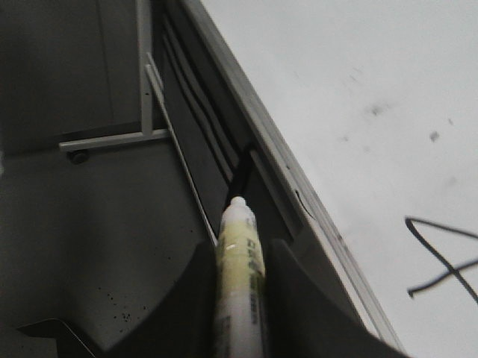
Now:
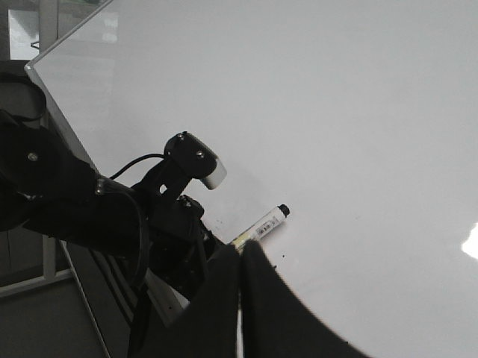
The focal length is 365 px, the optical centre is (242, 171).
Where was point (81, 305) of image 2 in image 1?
[175, 164]
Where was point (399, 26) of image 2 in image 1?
out of view
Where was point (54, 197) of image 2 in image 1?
moved
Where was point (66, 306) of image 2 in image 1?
[161, 162]
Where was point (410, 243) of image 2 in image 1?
out of view
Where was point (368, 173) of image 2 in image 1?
out of view
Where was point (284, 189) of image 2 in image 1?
[464, 36]
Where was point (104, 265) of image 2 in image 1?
[204, 122]
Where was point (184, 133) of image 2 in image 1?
moved
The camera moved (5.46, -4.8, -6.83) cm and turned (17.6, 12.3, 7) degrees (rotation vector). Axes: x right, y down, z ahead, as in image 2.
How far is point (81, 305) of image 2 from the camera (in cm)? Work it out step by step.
Match in image 1: (175, 164)
Lens distortion: small
With the camera's turn undone = (175, 164) rotated by (-17.6, -12.3, -7) degrees = (90, 297)
Shift in x = 90 - 81 = 9 px, too small to triangulate
Estimated depth: about 129.5 cm
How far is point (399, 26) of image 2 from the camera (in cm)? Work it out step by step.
Match in image 1: out of view, so can't triangulate
Estimated depth: about 48.4 cm
